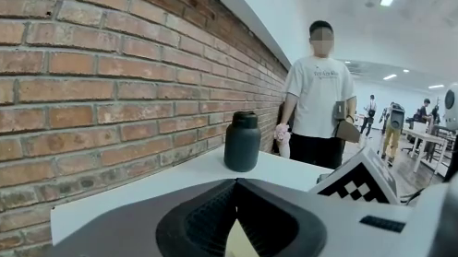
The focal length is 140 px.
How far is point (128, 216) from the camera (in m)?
0.052
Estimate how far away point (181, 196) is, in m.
0.080
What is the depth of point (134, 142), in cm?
34.2
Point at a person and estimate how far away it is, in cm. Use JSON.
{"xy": [317, 108], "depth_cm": 90.3}
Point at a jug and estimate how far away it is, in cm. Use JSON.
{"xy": [241, 142], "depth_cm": 47.9}
